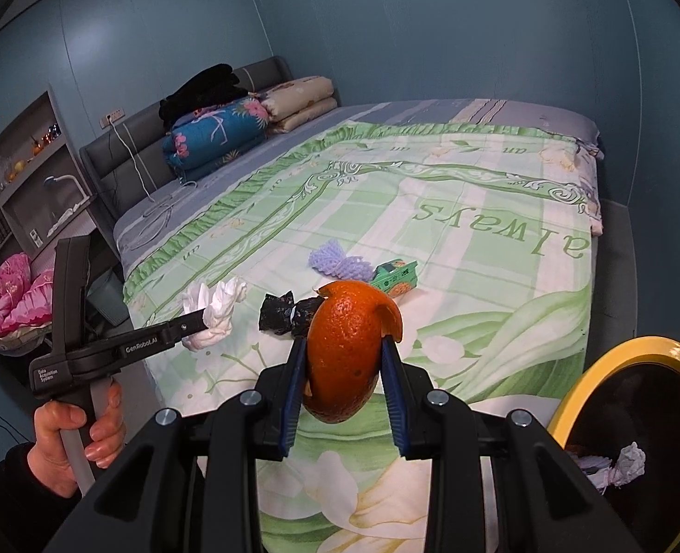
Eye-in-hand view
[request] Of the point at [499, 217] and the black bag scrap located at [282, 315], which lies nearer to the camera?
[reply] The black bag scrap located at [282, 315] is nearer the lens.
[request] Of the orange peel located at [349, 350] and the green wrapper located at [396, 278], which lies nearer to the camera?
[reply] The orange peel is nearer the lens.
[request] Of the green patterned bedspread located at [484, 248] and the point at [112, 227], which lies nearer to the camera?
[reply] The green patterned bedspread located at [484, 248] is nearer the lens.
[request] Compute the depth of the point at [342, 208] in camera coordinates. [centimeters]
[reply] Around 64.7 cm.
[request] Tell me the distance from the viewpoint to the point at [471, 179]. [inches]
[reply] 22.3 in.
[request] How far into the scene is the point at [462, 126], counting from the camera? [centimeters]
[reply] The camera is 79.4 cm from the point at [462, 126].
